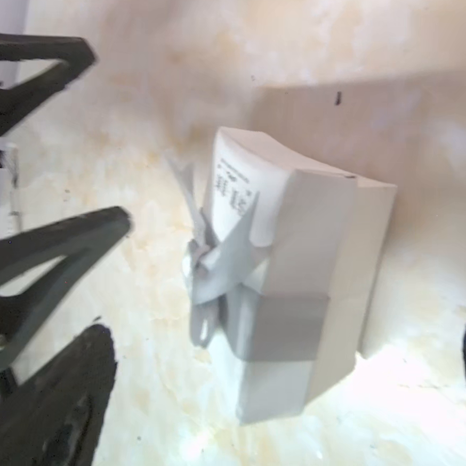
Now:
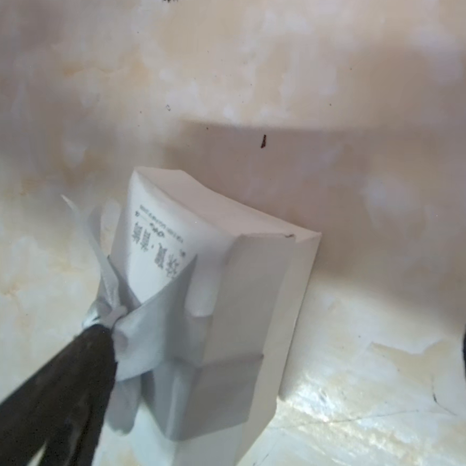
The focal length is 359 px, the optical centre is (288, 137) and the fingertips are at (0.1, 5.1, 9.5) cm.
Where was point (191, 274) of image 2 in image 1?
[254, 209]
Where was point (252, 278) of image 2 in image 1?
[311, 214]
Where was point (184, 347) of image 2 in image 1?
[248, 275]
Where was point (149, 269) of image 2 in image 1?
[226, 211]
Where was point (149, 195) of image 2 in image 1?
[226, 148]
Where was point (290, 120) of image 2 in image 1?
[365, 73]
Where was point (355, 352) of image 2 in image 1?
[440, 314]
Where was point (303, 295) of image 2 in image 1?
[380, 249]
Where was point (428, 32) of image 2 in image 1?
out of view
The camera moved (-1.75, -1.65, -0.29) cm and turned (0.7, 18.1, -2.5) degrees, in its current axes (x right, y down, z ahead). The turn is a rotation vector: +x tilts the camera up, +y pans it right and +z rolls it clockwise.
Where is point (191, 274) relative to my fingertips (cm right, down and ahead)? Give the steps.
Same point in image 1: (254, 209)
Lens distortion: small
With the camera's turn undone = (254, 209) rotated by (-0.7, -18.1, 2.5) degrees = (128, 216)
Shift in x = 128 - 191 = -63 px
Pixels from centre = 128 - 288 = -160 px
Depth = (focal length · move right - pixels from centre · move ahead) / shift = (359 · (-1.75) - (-160) · (-0.29)) / (-63) = (-628.25 - 46.4) / (-63) = -674.65 / (-63) = 10.7 cm
Right of the camera ≈ -2.9 cm
Down from the camera ≈ 3.8 cm
From the fingertips = (right, down, depth) - fingertips = (-2.9, 3.8, 10.7) - (0.1, 5.1, 9.5) = (-3.0, -1.3, 1.2) cm
Between the fingers? no
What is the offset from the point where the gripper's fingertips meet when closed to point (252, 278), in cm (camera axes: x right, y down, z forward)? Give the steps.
Same point in image 1: (311, 214)
Lens distortion: small
With the camera's turn undone = (311, 214) rotated by (-0.7, -18.1, 2.5) degrees = (192, 220)
Shift in x = 192 - 252 = -60 px
Pixels from centre = 192 - 288 = -96 px
Depth = (focal length · move right - pixels from centre · move ahead) / shift = (359 · (-1.75) - (-96) · (-0.29)) / (-60) = (-628.25 - 27.84) / (-60) = -656.09 / (-60) = 10.9 cm
Right of the camera ≈ -1.1 cm
Down from the camera ≈ 4.0 cm
From the fingertips = (right, down, depth) - fingertips = (-1.1, 4.0, 10.9) - (0.1, 5.1, 9.5) = (-1.2, -1.1, 1.4) cm
Between the fingers? no
